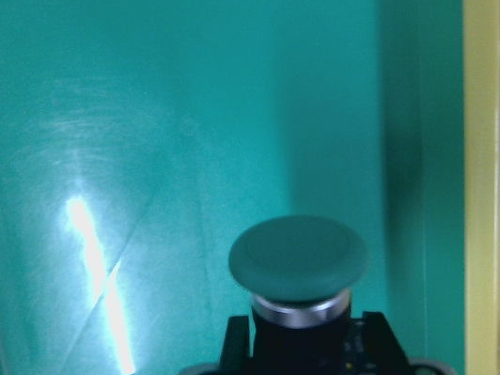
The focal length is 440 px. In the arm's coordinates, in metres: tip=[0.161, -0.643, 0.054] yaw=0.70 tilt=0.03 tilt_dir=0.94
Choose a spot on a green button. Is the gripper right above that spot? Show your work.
Green button: pixel (299, 257)
Where the gripper would land: (304, 339)
Gap right in the picture ~ -0.004 m
Gap up in the picture ~ 0.039 m
Picture right, in the arm's axes = (cos(yaw), sin(yaw)) = (cos(0.70), sin(0.70)) = (0.765, 0.644)
Picture up, in the arm's axes = (-sin(yaw), cos(yaw)) = (-0.644, 0.765)
Move = gap right * picture right + gap up * picture up = -0.004 * (0.765, 0.644) + 0.039 * (-0.644, 0.765) = (-0.028, 0.027) m
New position = tip + move = (0.161, -0.643) + (-0.028, 0.027) = (0.133, -0.616) m
Length of the move = sqrt((-0.028)**2 + 0.027**2) = 0.039 m
Lined up (within 0.02 m)? 0.039 >= 0.02, so no
